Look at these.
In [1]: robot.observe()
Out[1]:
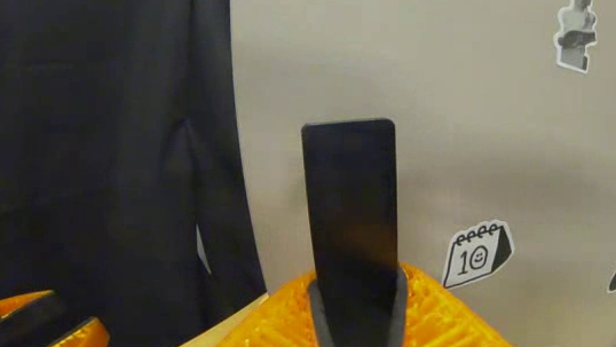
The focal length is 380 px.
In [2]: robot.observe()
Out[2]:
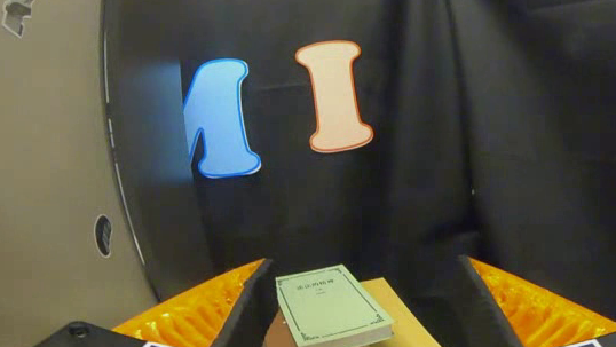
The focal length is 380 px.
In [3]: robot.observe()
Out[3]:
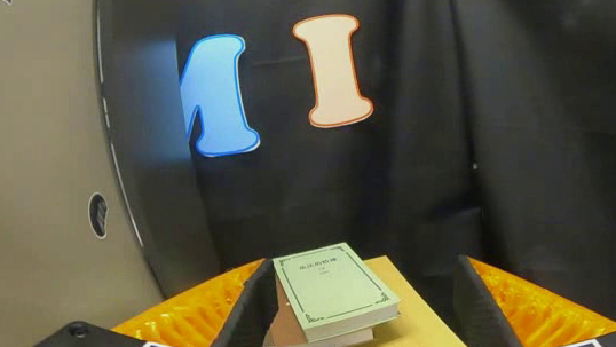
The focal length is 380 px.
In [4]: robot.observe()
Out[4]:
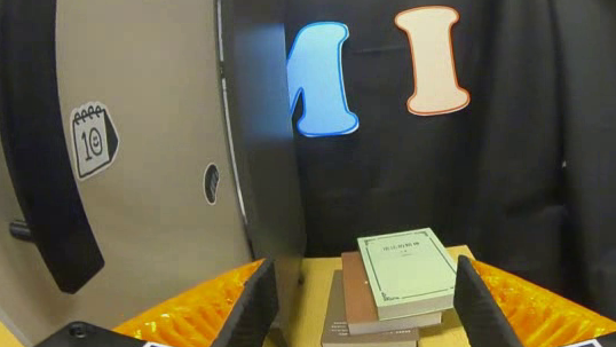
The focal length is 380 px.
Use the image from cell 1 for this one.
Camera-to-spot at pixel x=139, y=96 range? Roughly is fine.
Approximately 696 mm
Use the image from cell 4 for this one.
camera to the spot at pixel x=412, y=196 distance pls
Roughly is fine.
Approximately 877 mm
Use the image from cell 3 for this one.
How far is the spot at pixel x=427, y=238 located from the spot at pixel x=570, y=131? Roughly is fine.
Approximately 467 mm
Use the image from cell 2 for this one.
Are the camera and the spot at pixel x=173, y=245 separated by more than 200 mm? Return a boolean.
True
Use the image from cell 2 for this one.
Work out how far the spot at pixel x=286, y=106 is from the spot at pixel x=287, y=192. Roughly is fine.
Approximately 225 mm
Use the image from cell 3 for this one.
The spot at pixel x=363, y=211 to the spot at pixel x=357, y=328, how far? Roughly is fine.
Approximately 399 mm
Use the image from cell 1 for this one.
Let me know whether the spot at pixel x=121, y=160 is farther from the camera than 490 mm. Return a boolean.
True
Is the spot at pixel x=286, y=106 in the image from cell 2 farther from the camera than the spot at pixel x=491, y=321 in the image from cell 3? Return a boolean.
True
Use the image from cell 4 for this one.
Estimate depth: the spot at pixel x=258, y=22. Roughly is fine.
Approximately 464 mm
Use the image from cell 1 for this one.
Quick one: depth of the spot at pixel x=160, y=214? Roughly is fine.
Approximately 797 mm
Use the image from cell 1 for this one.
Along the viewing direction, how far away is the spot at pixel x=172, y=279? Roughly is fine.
Approximately 872 mm
